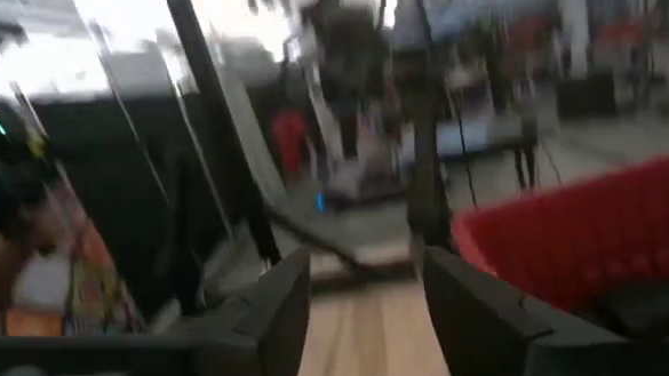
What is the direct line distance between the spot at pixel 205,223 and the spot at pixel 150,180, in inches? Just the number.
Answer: 24.2
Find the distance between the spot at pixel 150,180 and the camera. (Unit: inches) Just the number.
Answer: 118.7
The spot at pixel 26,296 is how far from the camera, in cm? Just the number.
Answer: 186.5
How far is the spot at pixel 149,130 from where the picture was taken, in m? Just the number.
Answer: 3.072
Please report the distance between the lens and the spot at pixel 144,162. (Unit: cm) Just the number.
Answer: 299.6
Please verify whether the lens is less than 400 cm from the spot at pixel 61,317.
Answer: Yes
